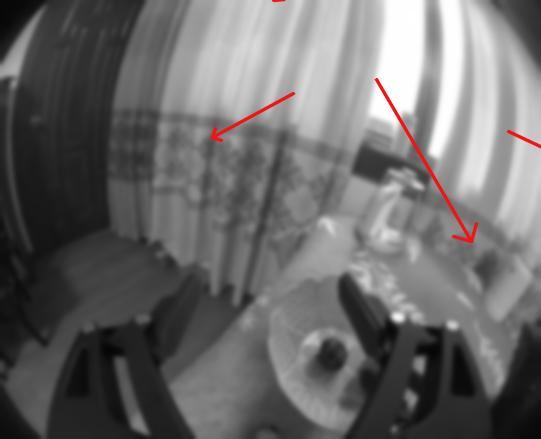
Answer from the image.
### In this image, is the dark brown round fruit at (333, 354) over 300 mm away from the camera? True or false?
false

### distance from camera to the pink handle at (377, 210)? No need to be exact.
397 mm

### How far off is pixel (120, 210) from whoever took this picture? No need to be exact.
1163 mm

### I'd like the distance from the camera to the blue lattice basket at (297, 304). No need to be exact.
240 mm

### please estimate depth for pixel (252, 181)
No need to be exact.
763 mm

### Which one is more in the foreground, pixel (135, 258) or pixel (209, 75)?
pixel (209, 75)

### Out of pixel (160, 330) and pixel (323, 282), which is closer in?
pixel (160, 330)

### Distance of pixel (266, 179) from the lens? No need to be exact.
732 mm

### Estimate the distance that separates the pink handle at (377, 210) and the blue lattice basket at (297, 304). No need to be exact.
279 mm

